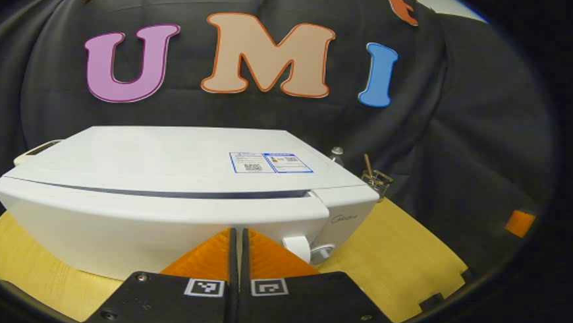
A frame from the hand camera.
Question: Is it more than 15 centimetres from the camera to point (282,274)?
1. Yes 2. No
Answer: 2

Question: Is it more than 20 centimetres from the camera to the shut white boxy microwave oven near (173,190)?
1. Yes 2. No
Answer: 2

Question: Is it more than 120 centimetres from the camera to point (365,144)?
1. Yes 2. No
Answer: 2

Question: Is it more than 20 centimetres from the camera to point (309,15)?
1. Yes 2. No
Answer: 1

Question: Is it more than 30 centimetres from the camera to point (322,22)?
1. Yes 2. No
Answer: 1

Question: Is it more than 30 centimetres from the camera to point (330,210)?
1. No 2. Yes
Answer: 1

